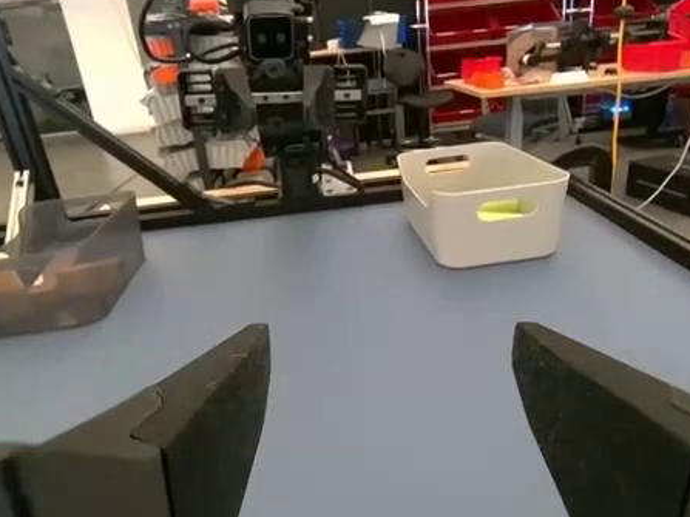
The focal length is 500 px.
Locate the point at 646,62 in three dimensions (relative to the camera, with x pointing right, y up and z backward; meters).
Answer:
(1.390, 0.906, -2.287)

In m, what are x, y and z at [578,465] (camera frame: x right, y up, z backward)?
(0.038, -0.034, -0.081)

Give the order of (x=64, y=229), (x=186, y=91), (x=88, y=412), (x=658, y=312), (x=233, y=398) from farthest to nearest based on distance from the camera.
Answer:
1. (x=64, y=229)
2. (x=186, y=91)
3. (x=658, y=312)
4. (x=88, y=412)
5. (x=233, y=398)

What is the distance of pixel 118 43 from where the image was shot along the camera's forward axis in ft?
14.085

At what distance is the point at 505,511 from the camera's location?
24.8 cm

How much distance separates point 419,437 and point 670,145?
12.653 ft

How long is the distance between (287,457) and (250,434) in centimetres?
22.4

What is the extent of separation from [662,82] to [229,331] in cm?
250.1

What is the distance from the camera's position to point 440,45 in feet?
12.342

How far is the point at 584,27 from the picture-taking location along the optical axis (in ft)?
7.929

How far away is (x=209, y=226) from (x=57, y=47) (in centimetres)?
460.8

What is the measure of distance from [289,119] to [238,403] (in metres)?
0.449

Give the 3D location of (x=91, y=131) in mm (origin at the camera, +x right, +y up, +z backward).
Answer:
(-332, 166, -646)

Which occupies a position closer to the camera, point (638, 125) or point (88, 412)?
point (88, 412)

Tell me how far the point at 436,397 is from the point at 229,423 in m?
0.273

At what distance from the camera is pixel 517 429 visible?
296 millimetres

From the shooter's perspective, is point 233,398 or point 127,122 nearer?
point 233,398

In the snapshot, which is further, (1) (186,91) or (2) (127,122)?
(2) (127,122)

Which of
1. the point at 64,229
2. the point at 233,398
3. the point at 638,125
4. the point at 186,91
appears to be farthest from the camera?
the point at 638,125

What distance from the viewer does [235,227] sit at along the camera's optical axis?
0.689m

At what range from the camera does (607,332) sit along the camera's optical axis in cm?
37.6

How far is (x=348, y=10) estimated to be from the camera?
3.784 meters

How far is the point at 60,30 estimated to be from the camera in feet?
13.882
